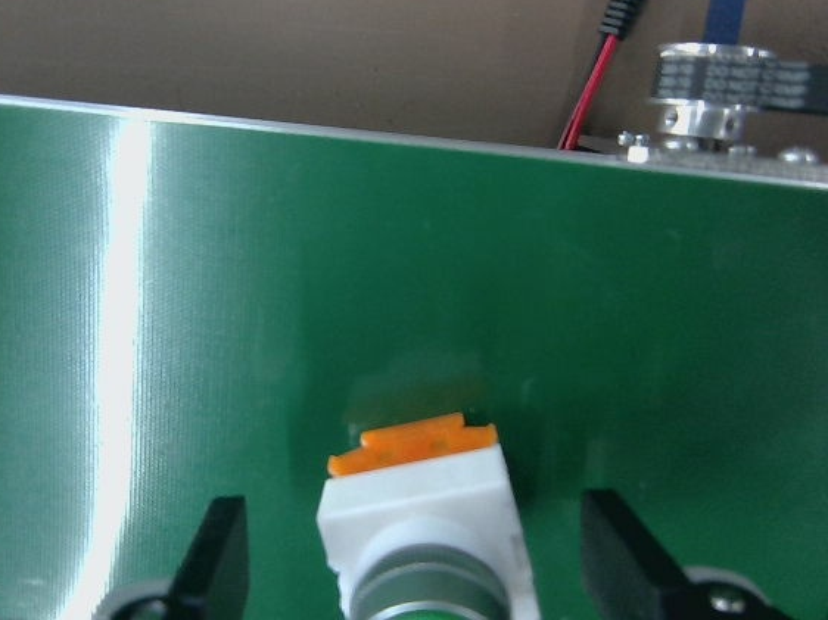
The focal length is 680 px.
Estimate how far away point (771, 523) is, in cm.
16.0
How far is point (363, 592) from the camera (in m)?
0.134
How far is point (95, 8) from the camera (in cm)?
21.1
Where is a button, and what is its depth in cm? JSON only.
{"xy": [425, 532], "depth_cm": 13.8}
